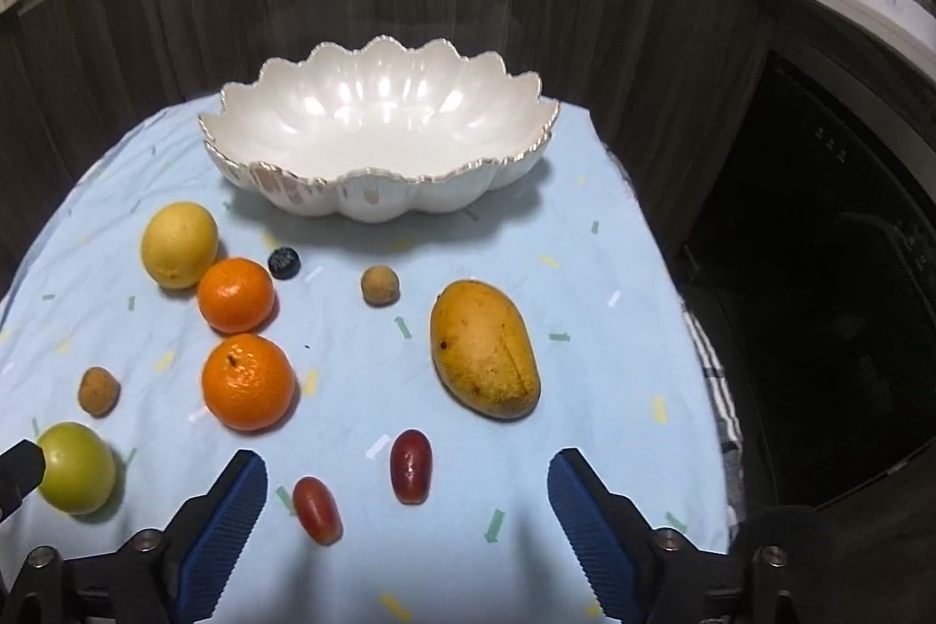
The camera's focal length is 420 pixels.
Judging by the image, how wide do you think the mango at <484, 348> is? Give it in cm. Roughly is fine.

~5 centimeters

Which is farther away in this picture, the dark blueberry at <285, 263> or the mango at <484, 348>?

The dark blueberry

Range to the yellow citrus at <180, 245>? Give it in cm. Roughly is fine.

~22 centimeters

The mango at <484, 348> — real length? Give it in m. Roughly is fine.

~0.07 meters

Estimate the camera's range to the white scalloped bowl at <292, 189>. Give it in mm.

~228 millimeters

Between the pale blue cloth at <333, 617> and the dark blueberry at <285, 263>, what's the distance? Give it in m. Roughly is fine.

~0.20 meters

